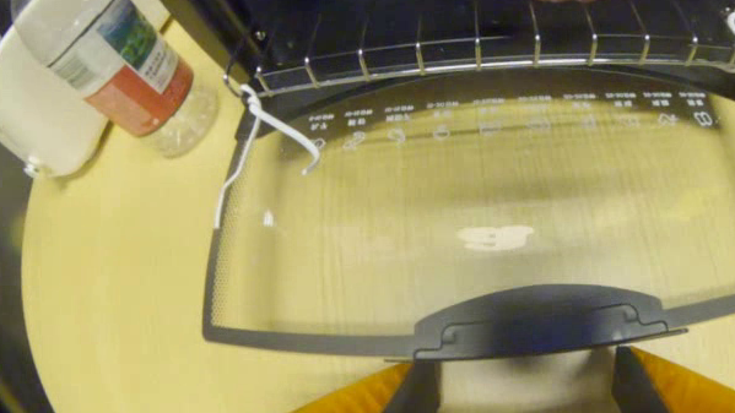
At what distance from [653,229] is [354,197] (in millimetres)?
137

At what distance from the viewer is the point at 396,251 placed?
170mm

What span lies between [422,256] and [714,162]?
5.93 inches

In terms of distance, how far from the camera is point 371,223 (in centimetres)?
17.9

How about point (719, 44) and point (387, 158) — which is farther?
point (387, 158)

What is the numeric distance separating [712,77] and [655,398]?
16.4 cm

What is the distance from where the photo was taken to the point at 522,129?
6.72 inches

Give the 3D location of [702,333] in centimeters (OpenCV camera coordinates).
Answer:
(13.1, 6.6, 11.1)

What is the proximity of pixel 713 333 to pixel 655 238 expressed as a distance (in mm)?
57

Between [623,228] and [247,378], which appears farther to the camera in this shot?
[247,378]

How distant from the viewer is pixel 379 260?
0.171 metres

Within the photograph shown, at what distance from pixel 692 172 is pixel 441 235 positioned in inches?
4.90

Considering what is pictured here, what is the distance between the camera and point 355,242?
0.178 metres

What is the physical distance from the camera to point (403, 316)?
159 millimetres

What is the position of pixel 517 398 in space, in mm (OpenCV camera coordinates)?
(52, 89, 132)

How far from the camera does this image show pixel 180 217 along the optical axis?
22.1 centimetres

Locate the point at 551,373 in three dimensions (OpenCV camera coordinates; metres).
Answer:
(0.067, 0.078, 0.131)

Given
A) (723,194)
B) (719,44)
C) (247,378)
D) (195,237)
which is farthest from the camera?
(195,237)

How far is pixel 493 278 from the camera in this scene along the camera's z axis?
0.498 feet

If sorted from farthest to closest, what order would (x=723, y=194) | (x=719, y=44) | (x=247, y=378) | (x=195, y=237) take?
(x=195, y=237) > (x=247, y=378) > (x=723, y=194) > (x=719, y=44)

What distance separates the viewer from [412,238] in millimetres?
170

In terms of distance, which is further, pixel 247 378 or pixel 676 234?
pixel 247 378

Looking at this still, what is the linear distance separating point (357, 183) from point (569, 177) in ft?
0.324
